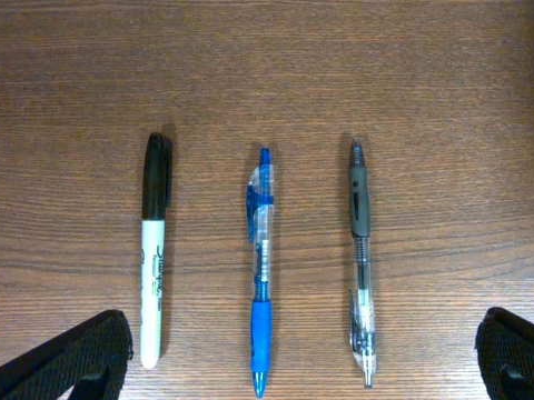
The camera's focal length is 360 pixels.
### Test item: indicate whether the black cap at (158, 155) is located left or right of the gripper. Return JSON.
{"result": "left"}

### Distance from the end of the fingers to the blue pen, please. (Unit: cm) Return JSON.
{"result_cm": 12}

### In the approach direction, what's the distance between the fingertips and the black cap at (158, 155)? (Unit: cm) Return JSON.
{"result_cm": 13}

